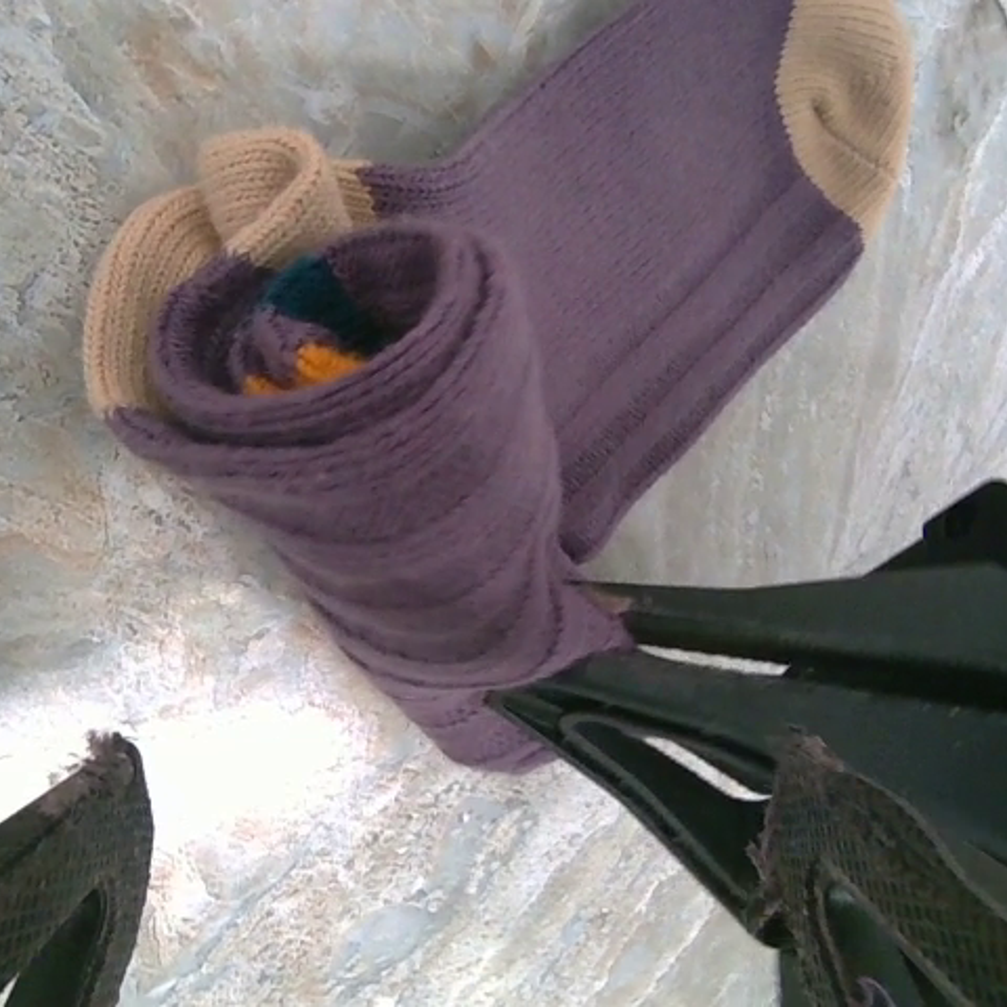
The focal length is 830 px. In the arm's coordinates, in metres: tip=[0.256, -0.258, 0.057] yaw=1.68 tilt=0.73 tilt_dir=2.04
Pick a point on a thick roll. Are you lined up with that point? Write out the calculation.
Thick roll: pixel (391, 483)
Going straight down, the gripper lands at: (259, 655)
Gap right in the picture ≈ 0.000 m
Gap up in the picture ≈ 0.034 m
Picture right, in the arm's axes = (cos(yaw), sin(yaw)) = (cos(1.68), sin(1.68)) = (-0.109, 0.994)
Picture up, in the arm's axes = (-sin(yaw), cos(yaw)) = (-0.994, -0.109)
Move = gap right × picture right + gap up × picture up = 0.000 × (-0.109, 0.994) + 0.034 × (-0.994, -0.109) = (-0.034, -0.004) m
Target = tip + move = (0.256, -0.258) + (-0.034, -0.004) = (0.222, -0.262) m
Distance to move = √((-0.034)² + (-0.004)²) = 0.034 m
Lined up (within 0.02 m)? 0.034 ≥ 0.02, so no
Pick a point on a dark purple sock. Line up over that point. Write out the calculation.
Dark purple sock: pixel (663, 252)
Going straight down, the gripper lands at: (259, 655)
Gap right in the picture ≈ 0.086 m
Gap up in the picture ≈ 0.064 m
Picture right, in the arm's axes = (cos(yaw), sin(yaw)) = (cos(1.68), sin(1.68)) = (-0.109, 0.994)
Picture up, in the arm's axes = (-sin(yaw), cos(yaw)) = (-0.994, -0.109)
Move = gap right × picture right + gap up × picture up = 0.086 × (-0.109, 0.994) + 0.064 × (-0.994, -0.109) = (-0.073, 0.079) m
Target = tip + move = (0.256, -0.258) + (-0.073, 0.079) = (0.183, -0.179) m
Distance to move = √((-0.073)² + 0.079²) = 0.108 m
Lined up before moving (within 0.02 m)? 0.108 ≥ 0.02, so no
